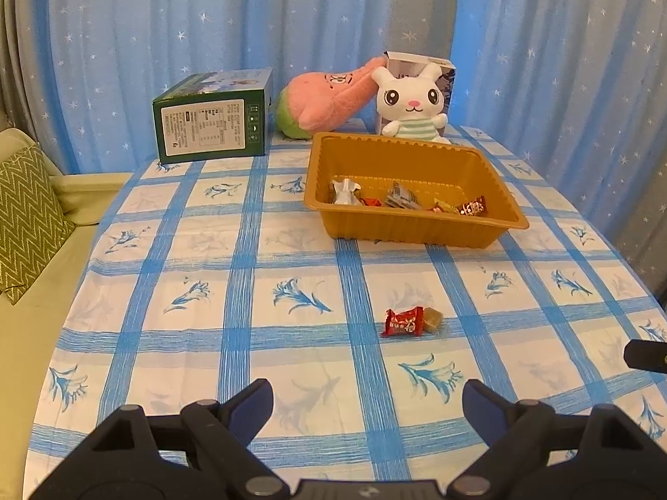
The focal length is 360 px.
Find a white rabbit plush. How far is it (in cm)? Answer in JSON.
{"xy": [408, 101], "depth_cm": 55.6}
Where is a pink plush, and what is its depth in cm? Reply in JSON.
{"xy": [316, 101], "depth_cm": 58.4}
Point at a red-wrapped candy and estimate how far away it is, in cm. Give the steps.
Position in the image: (408, 322)
Edges: (385, 321), (423, 321)
Size in the image = 423 - 385 = 38 px
Physical size ≈ 3.5 cm
Distance from the camera = focal length × physical size / size in the image = 360 × 3.5 / 38 = 33.2 cm
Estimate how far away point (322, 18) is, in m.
0.688
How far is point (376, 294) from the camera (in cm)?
38.2
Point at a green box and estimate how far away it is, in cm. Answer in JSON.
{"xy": [210, 115], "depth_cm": 50.9}
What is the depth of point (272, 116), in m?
0.654
